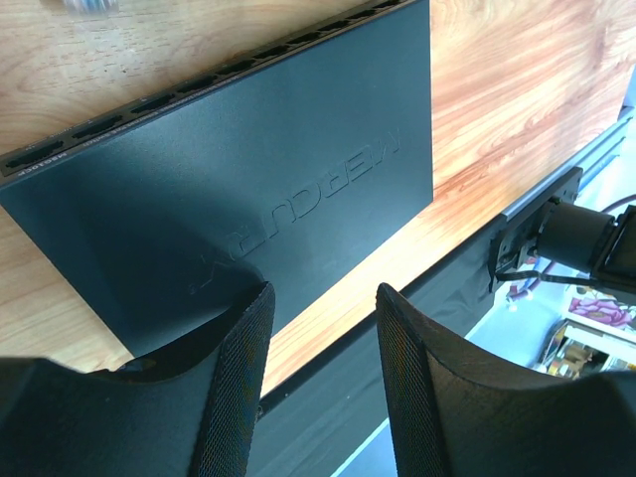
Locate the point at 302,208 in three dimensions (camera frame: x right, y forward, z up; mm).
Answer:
(-8, 147, 13)

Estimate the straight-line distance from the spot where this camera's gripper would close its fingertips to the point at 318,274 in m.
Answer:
0.019

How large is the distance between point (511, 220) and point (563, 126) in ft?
0.383

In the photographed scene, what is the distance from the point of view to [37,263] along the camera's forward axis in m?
0.115

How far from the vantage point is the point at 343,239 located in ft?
0.557

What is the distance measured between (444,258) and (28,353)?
27.4 centimetres

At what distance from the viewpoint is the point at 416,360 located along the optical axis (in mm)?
87

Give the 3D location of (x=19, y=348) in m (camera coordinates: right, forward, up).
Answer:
(-0.096, 0.120, -0.034)

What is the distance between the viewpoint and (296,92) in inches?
4.99

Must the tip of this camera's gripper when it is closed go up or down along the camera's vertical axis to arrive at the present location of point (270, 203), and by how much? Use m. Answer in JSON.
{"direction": "up", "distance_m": 0.034}

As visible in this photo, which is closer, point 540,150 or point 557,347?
point 540,150

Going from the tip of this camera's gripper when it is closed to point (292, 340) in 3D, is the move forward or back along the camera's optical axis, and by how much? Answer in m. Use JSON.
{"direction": "forward", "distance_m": 0.065}

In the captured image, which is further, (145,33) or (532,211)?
(532,211)

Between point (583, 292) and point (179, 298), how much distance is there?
0.962 metres

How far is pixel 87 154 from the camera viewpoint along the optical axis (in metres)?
0.093

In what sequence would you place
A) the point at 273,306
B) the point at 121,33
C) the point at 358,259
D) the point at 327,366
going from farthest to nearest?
1. the point at 327,366
2. the point at 358,259
3. the point at 273,306
4. the point at 121,33

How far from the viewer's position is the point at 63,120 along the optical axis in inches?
4.21

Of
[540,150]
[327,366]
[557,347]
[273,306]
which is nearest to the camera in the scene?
[273,306]

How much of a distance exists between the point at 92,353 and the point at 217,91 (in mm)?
102

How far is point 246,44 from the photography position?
135 millimetres

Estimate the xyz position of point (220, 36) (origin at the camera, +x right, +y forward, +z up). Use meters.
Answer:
(-0.035, 0.128, 0.068)

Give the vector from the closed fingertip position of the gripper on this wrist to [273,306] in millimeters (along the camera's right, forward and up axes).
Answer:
(-19, 4, -5)

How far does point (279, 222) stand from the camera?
0.464ft

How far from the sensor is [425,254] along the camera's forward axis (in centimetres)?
28.5

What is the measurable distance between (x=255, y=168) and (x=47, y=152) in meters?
0.056

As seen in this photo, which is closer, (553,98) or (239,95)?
(239,95)

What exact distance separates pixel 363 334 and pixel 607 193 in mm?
604
